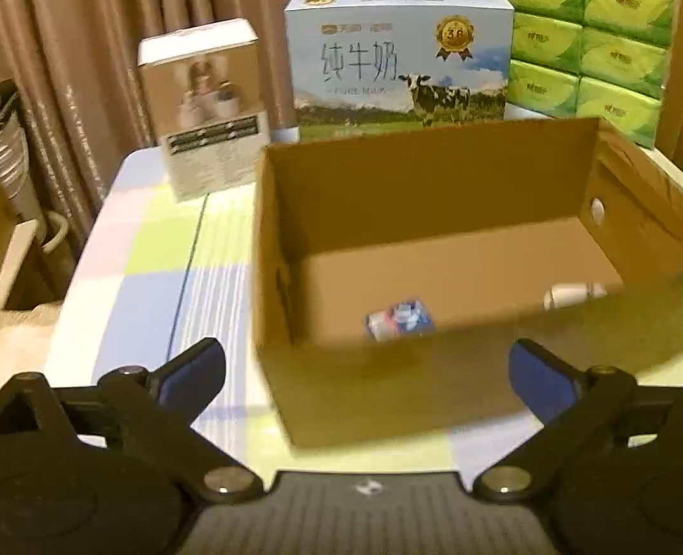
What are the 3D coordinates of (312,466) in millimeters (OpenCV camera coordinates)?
(-22, 138, 326)

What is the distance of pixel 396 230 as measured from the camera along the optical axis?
0.472m

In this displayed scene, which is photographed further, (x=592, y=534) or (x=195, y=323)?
(x=195, y=323)

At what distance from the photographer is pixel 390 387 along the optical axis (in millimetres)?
276

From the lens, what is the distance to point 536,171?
0.441m

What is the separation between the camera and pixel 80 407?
87 mm

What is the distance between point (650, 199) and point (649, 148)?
33.1cm

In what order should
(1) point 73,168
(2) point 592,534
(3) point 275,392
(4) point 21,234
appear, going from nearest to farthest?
1. (2) point 592,534
2. (3) point 275,392
3. (4) point 21,234
4. (1) point 73,168

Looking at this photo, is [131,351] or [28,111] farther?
[28,111]

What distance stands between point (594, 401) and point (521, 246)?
0.414m

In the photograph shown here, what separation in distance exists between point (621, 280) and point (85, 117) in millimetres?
1569

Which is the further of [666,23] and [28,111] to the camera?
[28,111]

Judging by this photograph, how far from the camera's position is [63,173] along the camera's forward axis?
1.412 m

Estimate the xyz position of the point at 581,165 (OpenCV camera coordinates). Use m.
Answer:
(0.250, -0.113, 0.440)

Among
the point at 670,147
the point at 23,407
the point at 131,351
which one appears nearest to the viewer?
the point at 23,407

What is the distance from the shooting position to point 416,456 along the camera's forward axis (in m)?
0.326

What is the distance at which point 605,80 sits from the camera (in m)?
0.573

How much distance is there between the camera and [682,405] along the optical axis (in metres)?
0.072

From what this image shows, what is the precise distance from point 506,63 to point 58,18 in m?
1.346

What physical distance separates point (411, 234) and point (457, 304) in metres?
0.095

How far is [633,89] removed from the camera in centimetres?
54.9

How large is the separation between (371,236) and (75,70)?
52.38 inches

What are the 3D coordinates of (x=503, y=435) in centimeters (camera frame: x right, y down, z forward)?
(11.9, 12.2, 32.9)
